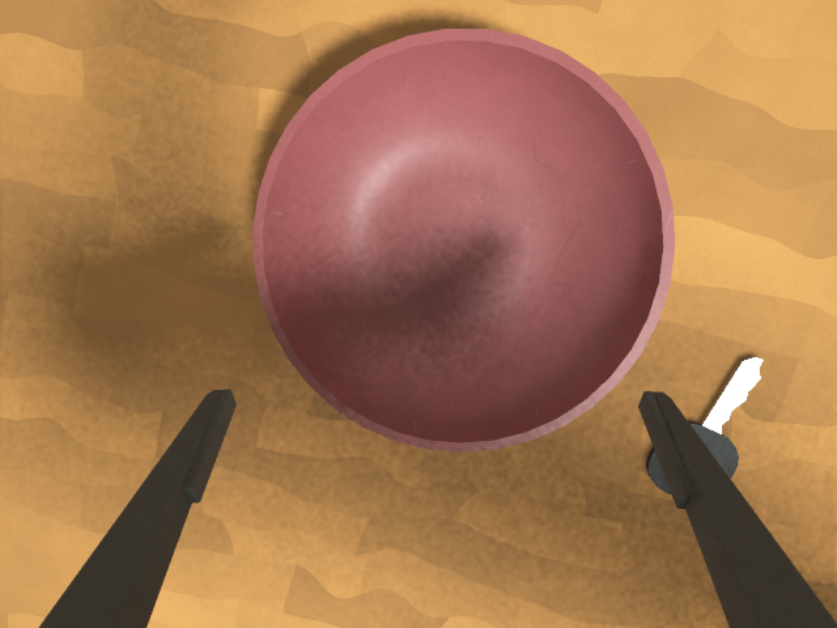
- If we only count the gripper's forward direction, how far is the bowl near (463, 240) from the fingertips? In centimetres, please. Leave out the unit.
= 7.7
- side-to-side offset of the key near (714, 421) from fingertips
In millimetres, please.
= right by 95
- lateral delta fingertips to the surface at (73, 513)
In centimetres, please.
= left by 14.5
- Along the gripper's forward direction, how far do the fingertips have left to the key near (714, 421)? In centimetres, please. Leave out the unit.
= 4.2
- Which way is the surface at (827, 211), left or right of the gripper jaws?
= right
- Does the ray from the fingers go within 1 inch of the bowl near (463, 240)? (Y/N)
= Y
